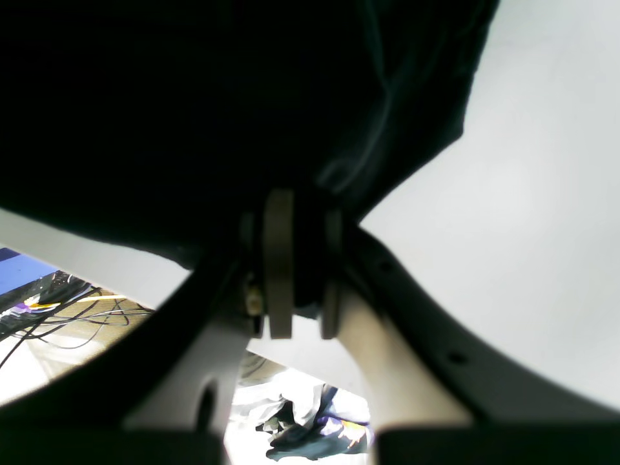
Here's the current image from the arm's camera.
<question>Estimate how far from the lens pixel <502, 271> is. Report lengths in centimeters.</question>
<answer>16.5</answer>
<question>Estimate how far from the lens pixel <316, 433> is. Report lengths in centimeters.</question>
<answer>79.7</answer>
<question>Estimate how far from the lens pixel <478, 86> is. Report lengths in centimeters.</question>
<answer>14.1</answer>
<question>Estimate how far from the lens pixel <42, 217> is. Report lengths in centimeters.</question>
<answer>15.1</answer>
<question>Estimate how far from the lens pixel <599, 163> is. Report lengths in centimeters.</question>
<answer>14.8</answer>
